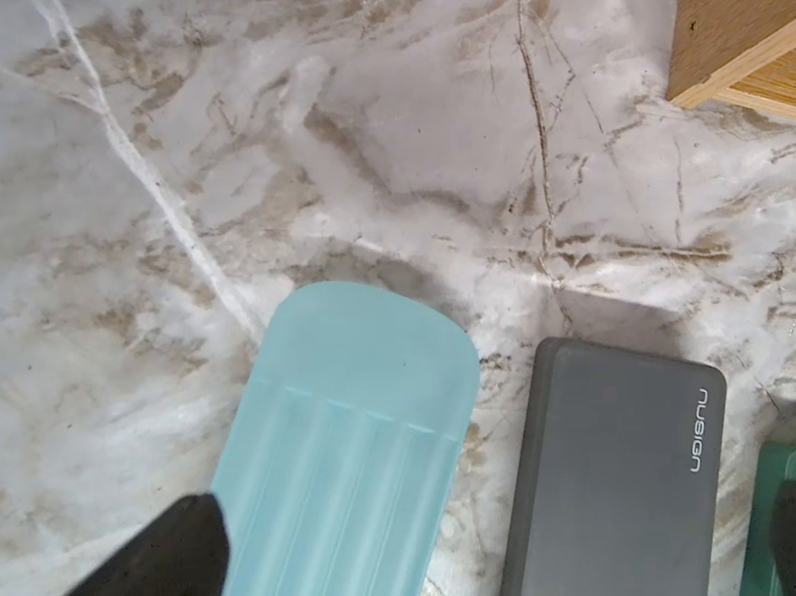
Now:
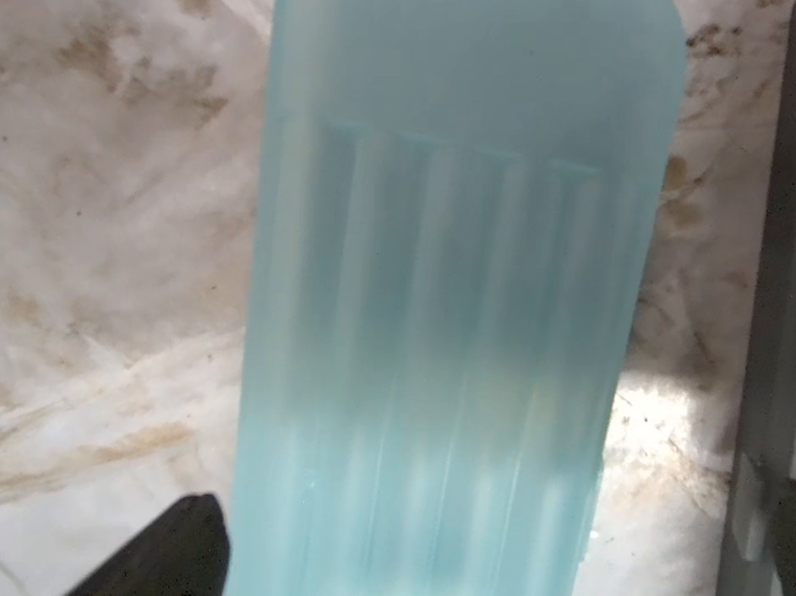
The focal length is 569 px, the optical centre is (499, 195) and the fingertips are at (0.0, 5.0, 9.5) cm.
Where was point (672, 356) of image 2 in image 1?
[462, 551]
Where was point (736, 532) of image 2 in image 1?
out of view
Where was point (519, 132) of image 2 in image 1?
[392, 405]
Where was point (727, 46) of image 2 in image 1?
[504, 365]
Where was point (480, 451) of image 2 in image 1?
out of view
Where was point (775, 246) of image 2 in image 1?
[522, 479]
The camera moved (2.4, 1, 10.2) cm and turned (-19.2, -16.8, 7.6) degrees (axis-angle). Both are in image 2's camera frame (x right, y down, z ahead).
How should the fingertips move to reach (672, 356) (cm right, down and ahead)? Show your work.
In image 1: (462, 551)
Lens distortion: small, but non-square pixels can throw off triangulation
Depth ≈ 12.7 cm
Right of the camera ≈ 3.9 cm
Down from the camera ≈ 3.4 cm
Offset = (right, down, depth) - fingertips = (3.9, 3.4, 12.7) - (0.0, 5.0, 9.5) = (3.9, -1.6, 3.2) cm
Between the fingers? no
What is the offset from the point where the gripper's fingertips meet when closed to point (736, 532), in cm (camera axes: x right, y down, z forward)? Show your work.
In image 1: out of view, so can't triangulate
Depth ≈ 11.9 cm
Right of the camera ≈ 5.0 cm
Down from the camera ≈ 6.6 cm
Offset = (right, down, depth) - fingertips = (5.0, 6.6, 11.9) - (0.0, 5.0, 9.5) = (5.0, 1.6, 2.4) cm
Between the fingers? no
